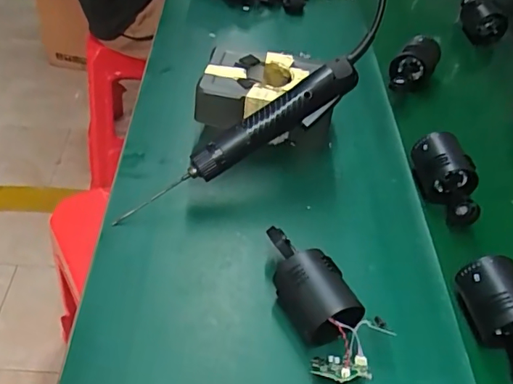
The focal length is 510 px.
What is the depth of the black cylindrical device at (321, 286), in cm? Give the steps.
Edges: (267, 229), (337, 337)
Actual size across the view ~ 11.5 cm
Size in the image = sqrt((337 - 267)**2 + (337 - 229)**2) = 129 px
Depth = focal length * actual size / size in the image = 510 * 11.5 / 129 = 45.5 cm
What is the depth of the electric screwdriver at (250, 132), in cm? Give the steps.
Edges: (113, 226), (353, 64)
Actual size across the view ~ 30.4 cm
Size in the image = sqrt((353 - 113)**2 + (226 - 64)**2) = 290 px
Depth = focal length * actual size / size in the image = 510 * 30.4 / 290 = 53.5 cm
